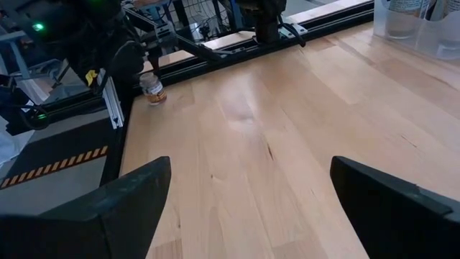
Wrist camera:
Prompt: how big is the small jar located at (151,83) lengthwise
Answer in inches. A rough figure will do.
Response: I'd guess 3 inches.

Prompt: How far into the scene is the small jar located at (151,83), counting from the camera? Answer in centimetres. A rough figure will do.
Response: Maybe 47 centimetres.

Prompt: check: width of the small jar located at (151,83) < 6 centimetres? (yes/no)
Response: Yes

